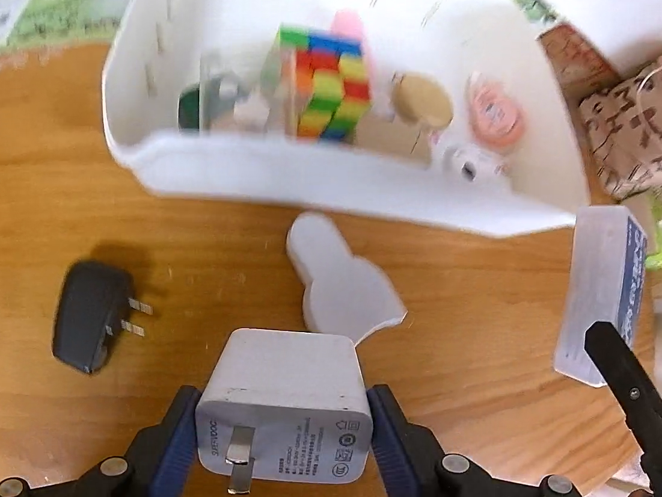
After rotating the picture half a turn, is the colourful puzzle cube @ (332, 83) on the left or right of the black plug adapter?
Left.

In a mirrored, selfie-style preview of this shot, which way from the white charger block @ (287, 408) is the black plug adapter: right or left?
Right.

Starting at the camera, which would the arm touch after the longer straight move, the black plug adapter or the white charger block @ (287, 408)?
The black plug adapter.

Would the white charger block @ (287, 408) take up less of the picture if it were relocated to the black plug adapter's position?
Yes.

If each object's y is its pixel distance from the top edge of the image, which is nearer zero, the black plug adapter or the white charger block @ (287, 408)?
The black plug adapter.

